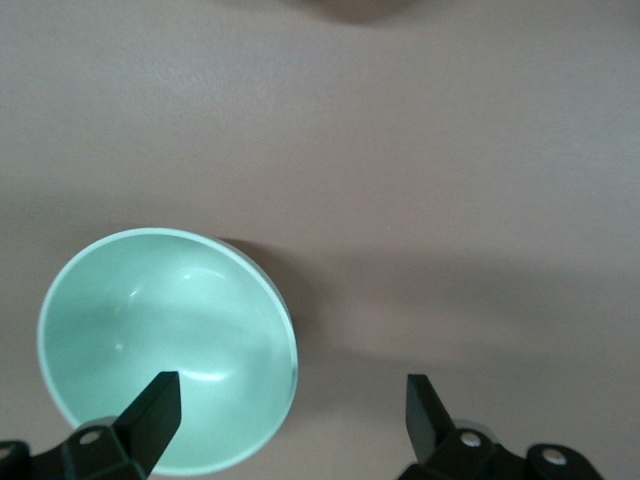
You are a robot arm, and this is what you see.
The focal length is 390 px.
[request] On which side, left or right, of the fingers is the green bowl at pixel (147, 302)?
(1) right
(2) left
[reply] (2) left
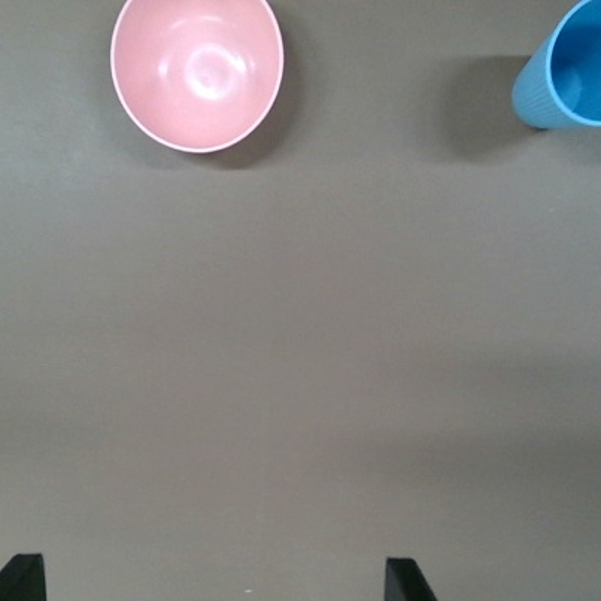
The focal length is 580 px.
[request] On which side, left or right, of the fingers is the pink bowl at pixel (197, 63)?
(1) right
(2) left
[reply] (2) left
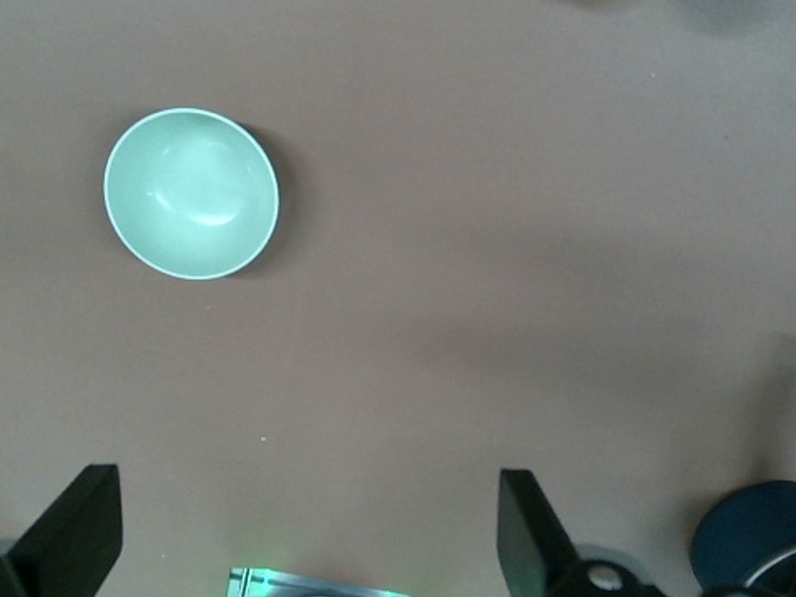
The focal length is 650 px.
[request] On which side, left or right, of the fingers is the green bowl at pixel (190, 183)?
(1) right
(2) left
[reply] (2) left
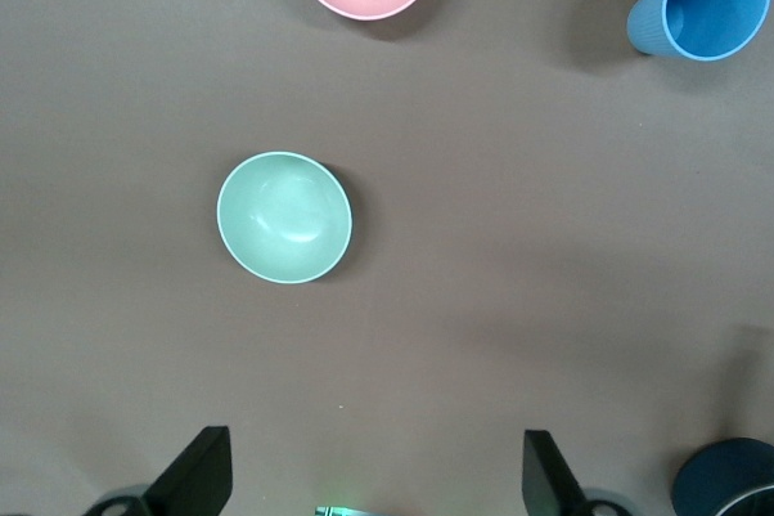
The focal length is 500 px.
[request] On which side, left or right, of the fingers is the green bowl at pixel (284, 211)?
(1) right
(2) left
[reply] (2) left
